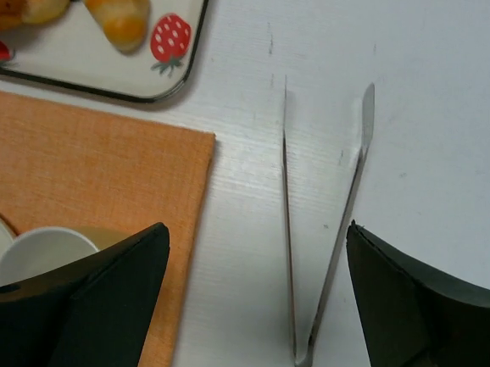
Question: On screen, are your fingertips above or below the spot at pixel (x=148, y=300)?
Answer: above

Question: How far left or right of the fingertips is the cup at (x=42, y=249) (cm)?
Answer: left 15.3cm

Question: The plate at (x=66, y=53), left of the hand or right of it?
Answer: left

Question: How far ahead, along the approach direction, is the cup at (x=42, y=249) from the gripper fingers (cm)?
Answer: 3.2cm

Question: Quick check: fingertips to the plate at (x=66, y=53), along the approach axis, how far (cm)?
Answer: 23.6cm

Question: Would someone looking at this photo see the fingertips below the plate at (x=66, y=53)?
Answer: yes

